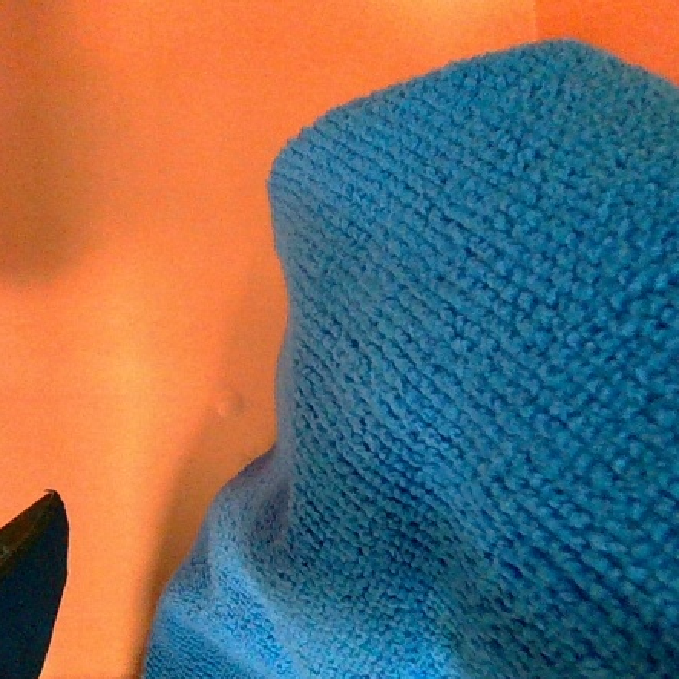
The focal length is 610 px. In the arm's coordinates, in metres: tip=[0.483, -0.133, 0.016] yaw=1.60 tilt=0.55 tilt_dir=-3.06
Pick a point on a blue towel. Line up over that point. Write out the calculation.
Blue towel: at (489, 535)
Spot straight below the gripper: (311, 511)
Gap right in the picture ≈ 0.017 m
Gap up in the picture ≈ 0.005 m (as if seen from straight overhead; perspective puts the point's pixel below the landing spot)
Picture right, in the arm's axes = (cos(yaw), sin(yaw)) = (cos(1.60), sin(1.60)) = (-0.029, 1.000)
Picture up, in the arm's axes = (-sin(yaw), cos(yaw)) = (-1.000, -0.029)
Move = gap right · picture right + gap up · picture up = 0.017 · (-0.029, 1.000) + 0.005 · (-1.000, -0.029) = (-0.005, 0.017) m
Target = tip + move = (0.483, -0.133) + (-0.005, 0.017) = (0.478, -0.116) m
Distance to move = √((-0.005)² + 0.017²) = 0.018 m
Lined up before the move (within 0.02 m)? 0.018 < 0.02, so yes
